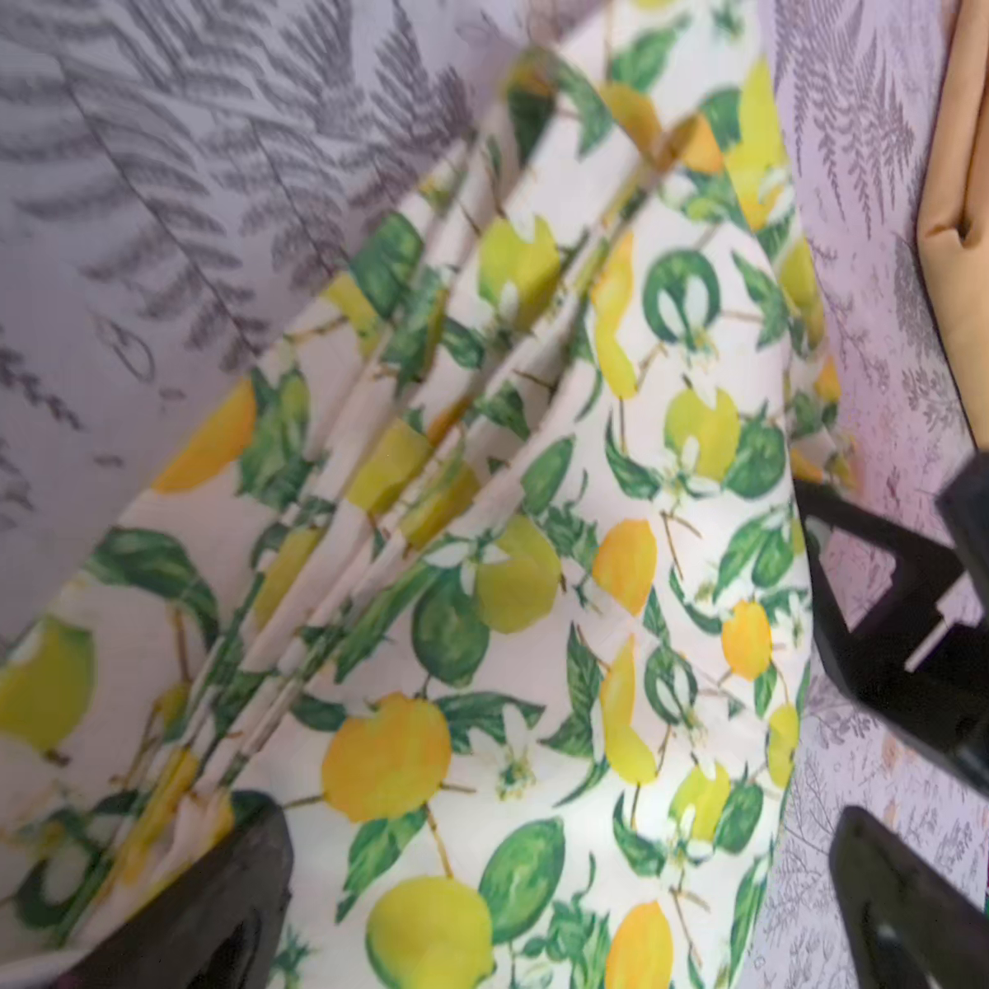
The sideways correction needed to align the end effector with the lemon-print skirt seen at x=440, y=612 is 23 millimetres to the left.
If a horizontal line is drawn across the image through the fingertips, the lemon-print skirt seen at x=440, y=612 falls above it.
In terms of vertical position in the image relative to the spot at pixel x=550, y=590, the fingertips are further down.
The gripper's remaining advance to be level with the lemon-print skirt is 20 millimetres.
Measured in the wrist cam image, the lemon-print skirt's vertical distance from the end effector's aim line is 27 millimetres up.
